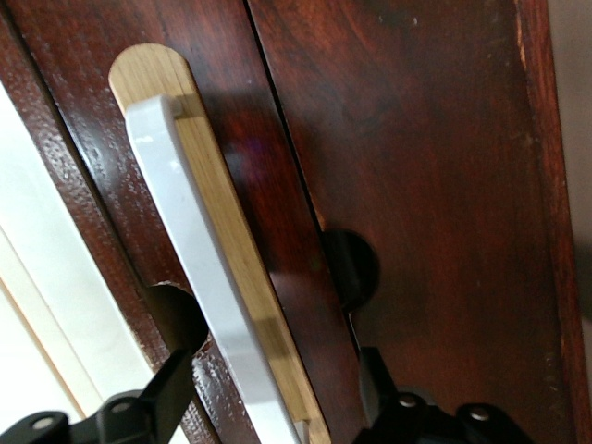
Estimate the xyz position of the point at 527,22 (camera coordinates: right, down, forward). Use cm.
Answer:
(9.0, -8.0, 14.0)

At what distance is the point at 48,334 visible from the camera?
162 mm

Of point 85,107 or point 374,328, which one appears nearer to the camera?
point 85,107

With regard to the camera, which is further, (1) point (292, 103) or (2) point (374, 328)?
(2) point (374, 328)

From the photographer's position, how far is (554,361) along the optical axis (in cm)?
18.4

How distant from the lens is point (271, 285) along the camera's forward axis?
161 mm

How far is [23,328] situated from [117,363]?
0.142 ft

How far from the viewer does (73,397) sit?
17.1 centimetres

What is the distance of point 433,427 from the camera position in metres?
0.10

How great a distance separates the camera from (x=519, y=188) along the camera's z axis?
15.8cm

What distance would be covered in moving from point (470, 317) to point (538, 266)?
0.04 metres

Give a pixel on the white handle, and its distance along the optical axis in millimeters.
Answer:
(185, 222), 119 millimeters

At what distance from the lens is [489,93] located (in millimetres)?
146

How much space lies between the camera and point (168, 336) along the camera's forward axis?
16.8 cm

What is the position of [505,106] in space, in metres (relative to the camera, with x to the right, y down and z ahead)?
(0.086, -0.050, 0.148)

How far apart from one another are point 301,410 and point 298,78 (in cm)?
15.5

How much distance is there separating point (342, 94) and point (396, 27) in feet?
0.10

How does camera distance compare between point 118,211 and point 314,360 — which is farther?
point 314,360
